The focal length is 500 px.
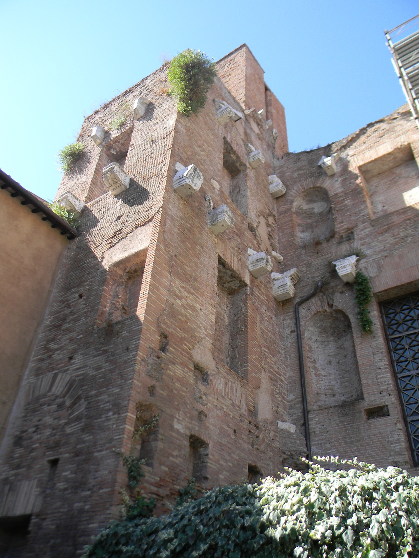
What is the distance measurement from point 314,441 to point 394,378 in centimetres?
159

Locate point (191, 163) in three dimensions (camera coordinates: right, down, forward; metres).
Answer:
(-0.30, -1.89, 8.19)

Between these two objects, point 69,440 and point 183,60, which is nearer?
point 69,440

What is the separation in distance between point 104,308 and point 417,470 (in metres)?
4.73

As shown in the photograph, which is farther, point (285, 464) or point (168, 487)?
point (285, 464)

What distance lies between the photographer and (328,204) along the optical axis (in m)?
10.8

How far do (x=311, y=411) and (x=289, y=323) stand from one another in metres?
1.76

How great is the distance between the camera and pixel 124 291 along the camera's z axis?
6.92m

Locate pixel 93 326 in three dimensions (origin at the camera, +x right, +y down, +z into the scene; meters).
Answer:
(-1.47, 0.61, 6.37)

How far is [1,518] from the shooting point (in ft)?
17.8

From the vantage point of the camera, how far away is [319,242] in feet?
32.6

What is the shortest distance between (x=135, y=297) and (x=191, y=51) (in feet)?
16.8

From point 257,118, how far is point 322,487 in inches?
397

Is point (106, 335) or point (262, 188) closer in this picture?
point (106, 335)

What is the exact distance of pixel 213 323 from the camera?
709cm

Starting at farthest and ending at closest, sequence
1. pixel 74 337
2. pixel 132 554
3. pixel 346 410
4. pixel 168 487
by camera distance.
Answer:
pixel 346 410 > pixel 74 337 > pixel 168 487 > pixel 132 554

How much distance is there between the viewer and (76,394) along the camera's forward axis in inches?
229

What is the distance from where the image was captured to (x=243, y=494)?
15.4ft

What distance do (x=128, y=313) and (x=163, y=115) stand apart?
3.85m

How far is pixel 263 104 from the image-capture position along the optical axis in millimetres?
13742

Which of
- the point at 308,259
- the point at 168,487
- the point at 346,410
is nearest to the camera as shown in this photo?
the point at 168,487

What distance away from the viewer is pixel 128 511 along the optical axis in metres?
4.73

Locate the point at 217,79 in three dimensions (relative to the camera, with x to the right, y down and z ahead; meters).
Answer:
(0.17, -4.23, 10.62)
